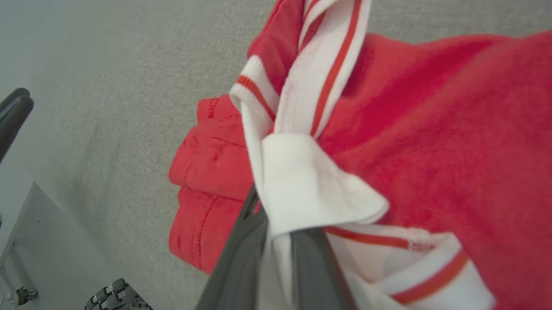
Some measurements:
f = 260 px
What depth does the camera see pixel (227, 31) at? Answer in centimeters.
Answer:
20.5 centimetres
How much deeper does pixel (57, 175) sit in the image than pixel (121, 195)? Answer in centimeters.
Answer:
5.8 centimetres
Which is at less depth: pixel (78, 20) or pixel (180, 171)?
Answer:
pixel (180, 171)
How far is pixel (121, 195) located from pixel (57, 175)? Answer in centimeters.
Answer:
12.5 centimetres
Identify whichever of pixel (191, 280) and pixel (204, 59) lies farther from the camera.
Answer:
pixel (204, 59)
Measure how far pixel (227, 31) and pixel (180, 171) are from each other. Answer in centimeters.
Answer:
11.8 centimetres
